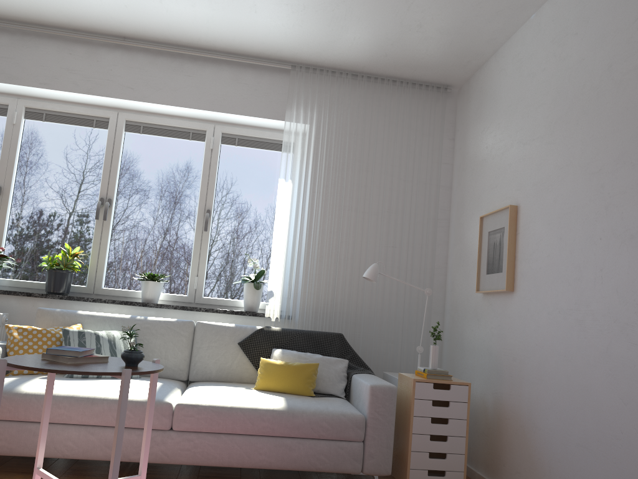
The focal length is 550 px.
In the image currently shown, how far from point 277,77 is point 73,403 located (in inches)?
111

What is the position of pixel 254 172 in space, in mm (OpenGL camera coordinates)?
(-530, 630, -4543)

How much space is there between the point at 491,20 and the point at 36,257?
367 cm

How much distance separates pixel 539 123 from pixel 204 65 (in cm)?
254

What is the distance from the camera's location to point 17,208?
13.9ft

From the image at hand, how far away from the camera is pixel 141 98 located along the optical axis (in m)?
4.22

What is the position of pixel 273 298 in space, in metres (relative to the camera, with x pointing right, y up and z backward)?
(-0.34, -0.37, -4.13)

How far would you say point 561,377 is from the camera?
2.74 meters

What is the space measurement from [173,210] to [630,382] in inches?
132

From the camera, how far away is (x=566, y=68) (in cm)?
298

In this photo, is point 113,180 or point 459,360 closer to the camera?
point 459,360

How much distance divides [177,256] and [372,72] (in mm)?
2130

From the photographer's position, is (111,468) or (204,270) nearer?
(111,468)

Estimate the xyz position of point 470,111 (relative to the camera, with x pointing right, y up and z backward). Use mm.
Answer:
(1173, 1064, -4271)

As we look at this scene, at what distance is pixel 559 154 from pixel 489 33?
1.19m

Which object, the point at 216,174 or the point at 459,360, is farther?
the point at 216,174

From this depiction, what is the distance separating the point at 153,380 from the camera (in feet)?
8.24

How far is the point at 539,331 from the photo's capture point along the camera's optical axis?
2.98m

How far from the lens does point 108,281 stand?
4.29 m

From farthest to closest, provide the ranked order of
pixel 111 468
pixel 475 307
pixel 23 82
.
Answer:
pixel 23 82
pixel 475 307
pixel 111 468

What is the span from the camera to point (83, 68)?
13.7 feet

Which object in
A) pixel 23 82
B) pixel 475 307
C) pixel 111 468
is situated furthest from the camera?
pixel 23 82

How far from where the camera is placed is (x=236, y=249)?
14.6 ft
